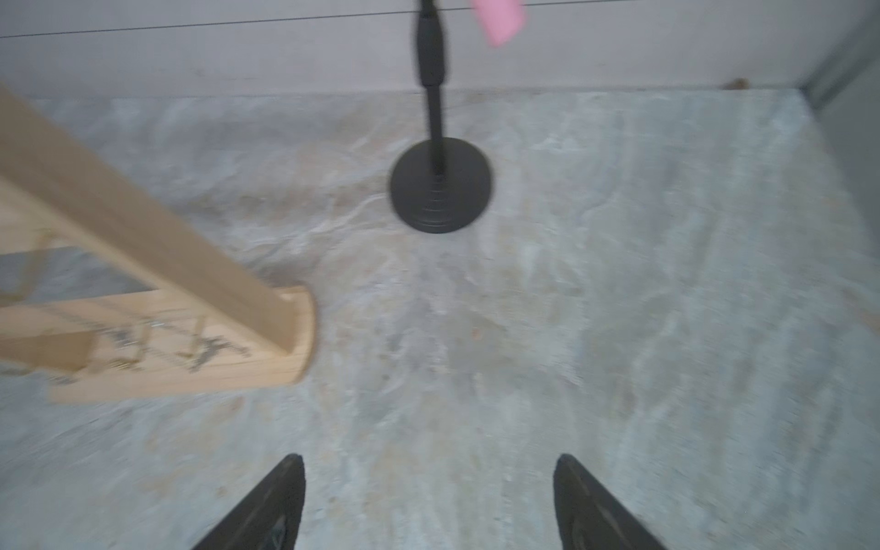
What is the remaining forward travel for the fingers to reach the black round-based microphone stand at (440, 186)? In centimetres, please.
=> About 28.6 cm, forward only.
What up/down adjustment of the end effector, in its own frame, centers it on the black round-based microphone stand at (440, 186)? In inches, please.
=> The gripper's vertical error to the black round-based microphone stand at (440, 186), expressed in its own frame, is 1.3 in up.
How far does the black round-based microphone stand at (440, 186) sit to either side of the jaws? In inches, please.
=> For the black round-based microphone stand at (440, 186): 0.5 in right.
